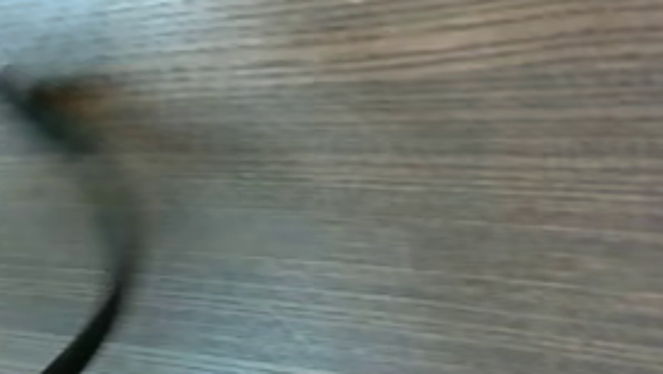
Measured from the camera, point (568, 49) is 19.4 centimeters away.
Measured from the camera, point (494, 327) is 21.3 centimeters away.
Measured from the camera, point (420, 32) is 20.2 centimeters away.
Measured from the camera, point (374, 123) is 21.1 centimeters away.
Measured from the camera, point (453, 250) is 21.2 centimeters away.
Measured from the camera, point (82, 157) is 24.0 centimeters away.
